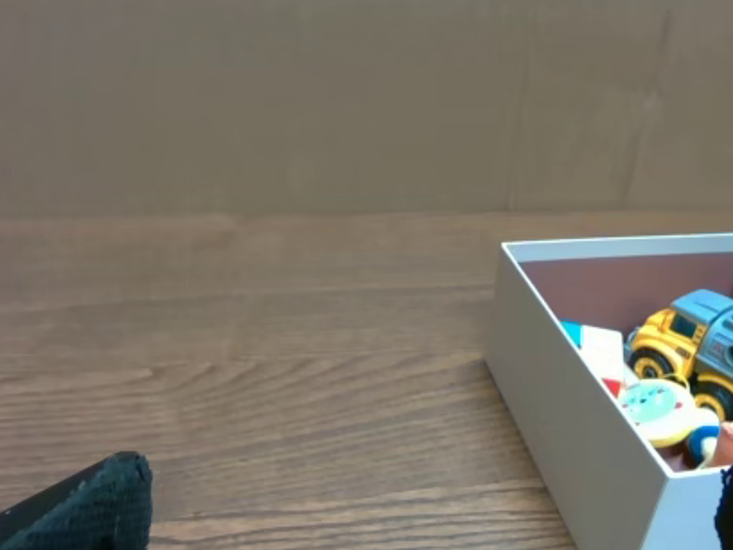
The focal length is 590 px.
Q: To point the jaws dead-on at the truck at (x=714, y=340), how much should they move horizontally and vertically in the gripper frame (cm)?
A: right by 16, then down by 11
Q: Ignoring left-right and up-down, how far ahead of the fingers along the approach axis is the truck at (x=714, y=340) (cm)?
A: 22
